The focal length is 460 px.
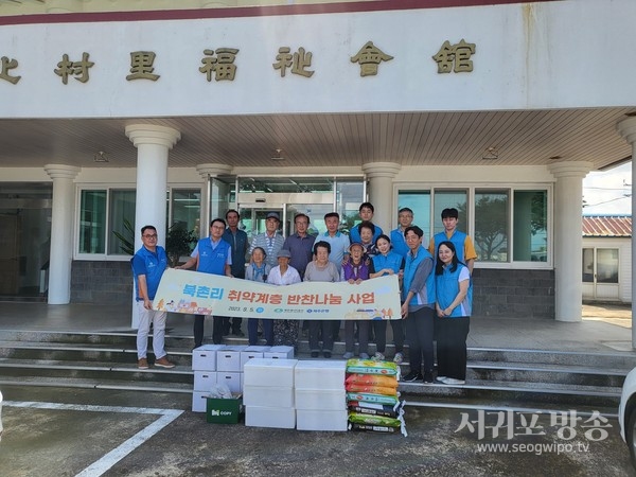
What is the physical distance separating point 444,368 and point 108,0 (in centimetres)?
840

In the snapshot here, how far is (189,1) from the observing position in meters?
8.13

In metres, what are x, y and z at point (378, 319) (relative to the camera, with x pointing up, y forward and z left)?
(-0.94, 5.28, -0.71)

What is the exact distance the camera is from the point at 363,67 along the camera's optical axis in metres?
5.70

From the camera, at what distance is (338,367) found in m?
4.13

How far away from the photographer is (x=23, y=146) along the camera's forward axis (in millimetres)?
8078

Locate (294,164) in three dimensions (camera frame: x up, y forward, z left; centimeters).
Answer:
(147, 912, 48)

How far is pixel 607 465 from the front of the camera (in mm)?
3529

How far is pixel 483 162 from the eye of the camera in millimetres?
8656

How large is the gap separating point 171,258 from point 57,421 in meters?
4.13

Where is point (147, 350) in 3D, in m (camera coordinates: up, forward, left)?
(-1.46, 5.96, 2.22)

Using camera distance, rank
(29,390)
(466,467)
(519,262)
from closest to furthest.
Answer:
(466,467), (29,390), (519,262)

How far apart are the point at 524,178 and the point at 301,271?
5378 millimetres

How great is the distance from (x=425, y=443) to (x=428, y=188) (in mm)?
6122

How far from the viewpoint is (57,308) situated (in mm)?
8875

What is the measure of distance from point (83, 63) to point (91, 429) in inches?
185

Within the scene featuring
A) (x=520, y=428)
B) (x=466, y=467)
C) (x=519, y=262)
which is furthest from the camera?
(x=519, y=262)

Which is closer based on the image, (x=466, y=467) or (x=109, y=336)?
(x=466, y=467)

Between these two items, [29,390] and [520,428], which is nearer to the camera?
[520,428]

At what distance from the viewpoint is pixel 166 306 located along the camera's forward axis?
5.30 m

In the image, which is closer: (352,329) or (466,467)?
(466,467)

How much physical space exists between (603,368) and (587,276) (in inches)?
634

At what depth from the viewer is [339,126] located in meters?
6.43
